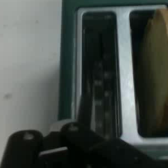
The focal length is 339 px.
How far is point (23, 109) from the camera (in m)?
0.460
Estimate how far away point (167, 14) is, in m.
0.291
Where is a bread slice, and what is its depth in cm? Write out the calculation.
Location: (165, 67)
Edges: (162, 8), (162, 132)
Apparent size = 132 - 8 = 124 px
True size ≈ 10.8 cm
Distance = focal length × true size / apparent size = 339 × 10.8 / 124 = 29.5 cm
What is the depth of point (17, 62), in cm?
49.2
